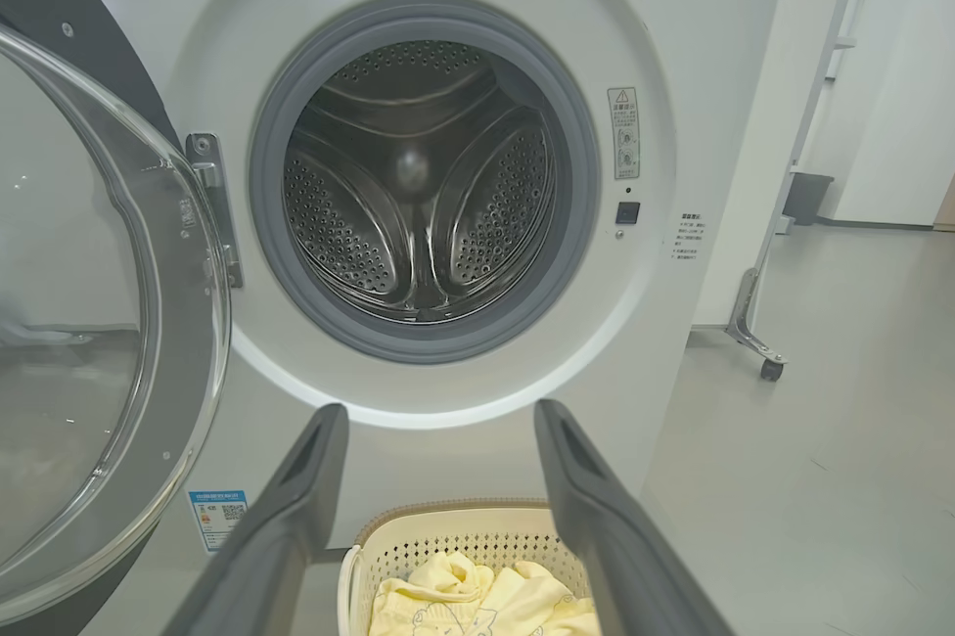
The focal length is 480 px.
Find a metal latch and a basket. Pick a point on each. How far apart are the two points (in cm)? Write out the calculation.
Metal latch: at (202, 148), depth ≈ 41.0 cm
Basket: at (497, 529), depth ≈ 54.8 cm
Gap across the image ≈ 47.3 cm
Depth gap = 54.8 - 41.0 = 13.8 cm
Distance = √(gap across the image² + depth gap²) = √(47.3² + 13.8²) = 49.3 cm
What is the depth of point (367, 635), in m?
0.472
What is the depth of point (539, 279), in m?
0.491
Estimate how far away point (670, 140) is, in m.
0.430
